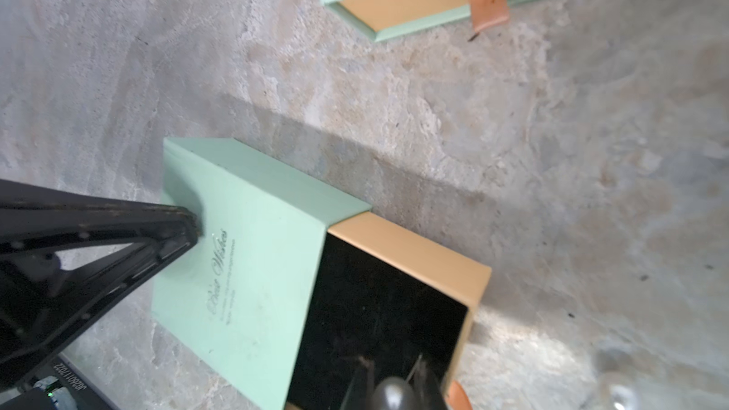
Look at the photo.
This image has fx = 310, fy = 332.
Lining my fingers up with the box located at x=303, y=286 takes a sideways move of 36 millimeters left.
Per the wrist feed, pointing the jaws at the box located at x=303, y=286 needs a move up.
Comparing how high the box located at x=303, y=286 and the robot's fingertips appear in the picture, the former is higher.
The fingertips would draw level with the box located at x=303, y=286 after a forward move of 27 millimeters.
